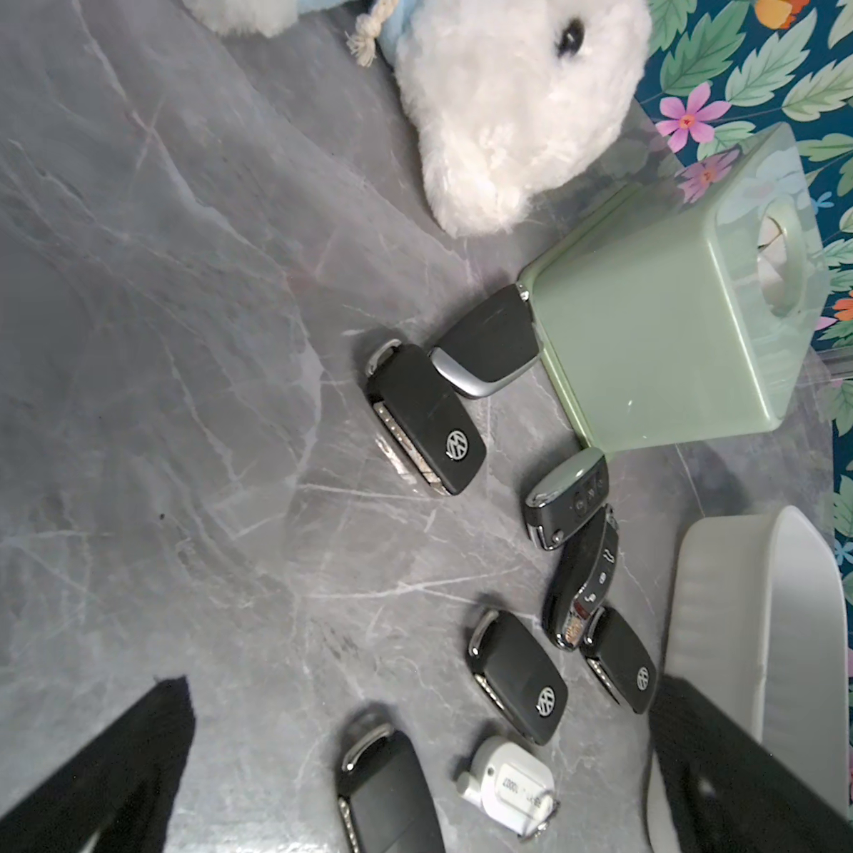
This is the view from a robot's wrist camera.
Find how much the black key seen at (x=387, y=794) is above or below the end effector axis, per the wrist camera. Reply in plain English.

In the tool frame, the up-or-down offset from the tool line to the black key seen at (x=387, y=794) is 103 millimetres down.

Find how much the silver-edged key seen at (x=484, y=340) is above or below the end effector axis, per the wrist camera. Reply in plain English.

In the tool frame, the up-or-down offset from the tool line to the silver-edged key seen at (x=484, y=340) is 20 millimetres up.

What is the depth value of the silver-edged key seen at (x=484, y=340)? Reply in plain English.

The distance between the lens and the silver-edged key seen at (x=484, y=340) is 232 millimetres.

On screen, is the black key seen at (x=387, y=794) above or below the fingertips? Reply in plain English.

The black key seen at (x=387, y=794) appears below the fingertips in the image.

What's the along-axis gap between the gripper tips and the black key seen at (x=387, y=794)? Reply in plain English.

Only counting the approach direction, the black key seen at (x=387, y=794) is forward of the fingertip plane by 39 millimetres.

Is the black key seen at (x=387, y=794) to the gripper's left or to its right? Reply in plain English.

Relative to the end effector, the black key seen at (x=387, y=794) falls on the left.

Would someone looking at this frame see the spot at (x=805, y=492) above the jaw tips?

Yes.

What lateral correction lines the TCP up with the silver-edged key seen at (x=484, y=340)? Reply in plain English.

Lining my fingers up with the silver-edged key seen at (x=484, y=340) takes a sideways move of 25 millimetres right.

